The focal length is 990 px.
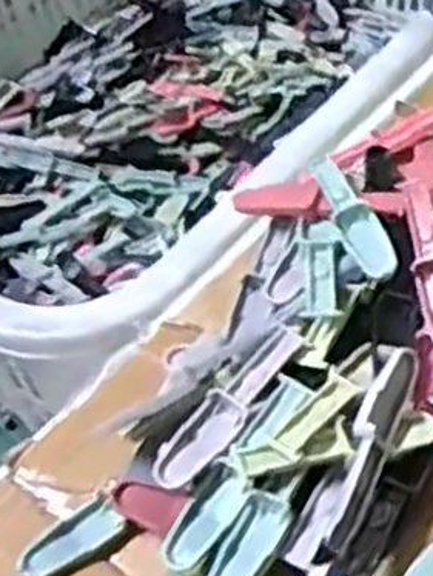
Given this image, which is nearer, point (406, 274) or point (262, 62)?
point (406, 274)

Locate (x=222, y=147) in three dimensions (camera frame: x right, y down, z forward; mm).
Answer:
(7, -168, 1174)

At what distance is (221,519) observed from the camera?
1.556 feet

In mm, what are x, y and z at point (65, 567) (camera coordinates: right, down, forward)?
(-70, 131, 488)

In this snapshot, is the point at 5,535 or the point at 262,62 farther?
the point at 262,62

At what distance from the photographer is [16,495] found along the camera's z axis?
51.4 centimetres

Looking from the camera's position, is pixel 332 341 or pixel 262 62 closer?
pixel 332 341

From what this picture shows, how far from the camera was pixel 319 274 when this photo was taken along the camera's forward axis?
20.80 inches

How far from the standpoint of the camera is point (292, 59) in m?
1.228

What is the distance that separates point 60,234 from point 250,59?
37.1 cm

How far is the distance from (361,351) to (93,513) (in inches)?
6.19

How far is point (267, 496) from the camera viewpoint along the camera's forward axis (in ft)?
1.565

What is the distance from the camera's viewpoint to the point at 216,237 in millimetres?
627

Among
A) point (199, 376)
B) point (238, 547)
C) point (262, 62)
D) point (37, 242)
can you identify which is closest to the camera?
point (238, 547)

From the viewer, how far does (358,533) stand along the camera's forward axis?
46.4 cm

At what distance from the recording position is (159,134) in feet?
3.814

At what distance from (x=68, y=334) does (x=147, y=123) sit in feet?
1.986

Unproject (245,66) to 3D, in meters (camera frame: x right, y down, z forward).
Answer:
(0.036, -0.276, 1.223)

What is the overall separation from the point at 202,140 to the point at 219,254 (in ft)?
1.860

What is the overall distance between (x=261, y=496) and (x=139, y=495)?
61 millimetres

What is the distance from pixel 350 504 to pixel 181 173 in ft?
2.445

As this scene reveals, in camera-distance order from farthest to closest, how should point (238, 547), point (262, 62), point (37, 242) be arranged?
point (262, 62)
point (37, 242)
point (238, 547)

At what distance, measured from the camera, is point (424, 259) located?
530 mm
